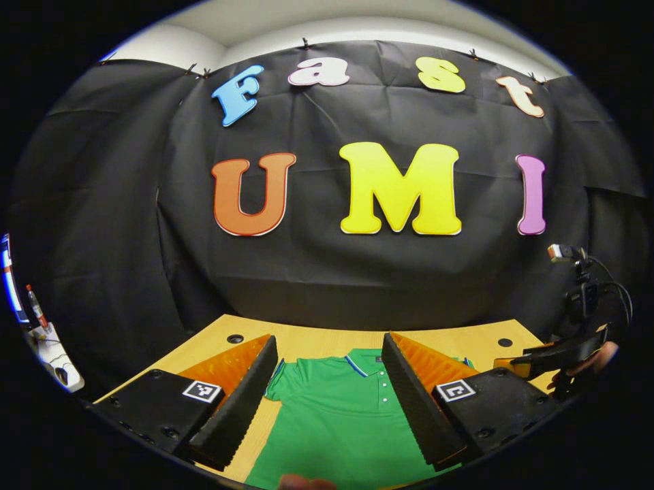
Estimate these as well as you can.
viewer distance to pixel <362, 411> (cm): 28.3
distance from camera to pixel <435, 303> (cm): 58.3
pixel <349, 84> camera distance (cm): 55.8
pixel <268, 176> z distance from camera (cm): 63.8
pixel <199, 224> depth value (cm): 66.9
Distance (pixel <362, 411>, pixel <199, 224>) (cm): 76.9
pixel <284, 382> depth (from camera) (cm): 38.5
